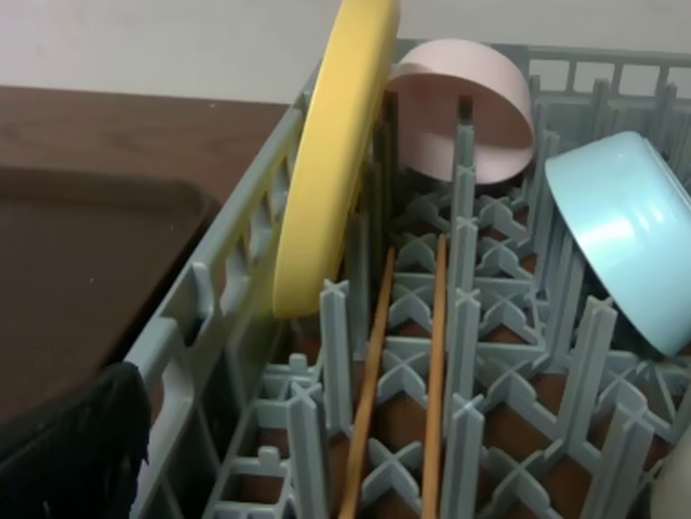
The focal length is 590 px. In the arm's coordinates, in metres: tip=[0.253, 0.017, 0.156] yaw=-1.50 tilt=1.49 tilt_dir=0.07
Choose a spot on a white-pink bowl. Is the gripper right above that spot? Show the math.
White-pink bowl: pixel (451, 70)
Going straight down, the gripper lands: below the image
Error right in the image ≈ 0.013 m
Error up in the image ≈ 0.291 m
Image right, in the arm's axes = (cos(yaw), sin(yaw)) = (cos(-1.50), sin(-1.50)) = (0.071, -0.997)
Image up, in the arm's axes = (-sin(yaw), cos(yaw)) = (0.997, 0.071)
Move = error right * image right + error up * image up = 0.013 * (0.071, -0.997) + 0.291 * (0.997, 0.071) = (0.291, 0.008) m
Goal = tip + move = (0.253, 0.017) + (0.291, 0.008) = (0.544, 0.025) m
Length of the move = sqrt(0.291^2 + 0.008^2) = 0.291 m
Lined up (within 0.02 m)? 0.291 >= 0.02, so no
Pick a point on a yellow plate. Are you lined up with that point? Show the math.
Yellow plate: pixel (353, 70)
Going straight down, the gripper lands: below the image
Error right in the image ≈ -0.031 m
Error up in the image ≈ 0.164 m
Image right, in the arm's axes = (cos(yaw), sin(yaw)) = (cos(-1.50), sin(-1.50)) = (0.071, -0.997)
Image up, in the arm's axes = (-sin(yaw), cos(yaw)) = (0.997, 0.071)
Move = error right * image right + error up * image up = -0.031 * (0.071, -0.997) + 0.164 * (0.997, 0.071) = (0.161, 0.043) m
Goal = tip + move = (0.253, 0.017) + (0.161, 0.043) = (0.414, 0.060) m
Length of the move = sqrt(0.161^2 + 0.043^2) = 0.167 m
Lined up (within 0.02 m)? 0.167 >= 0.02, so no
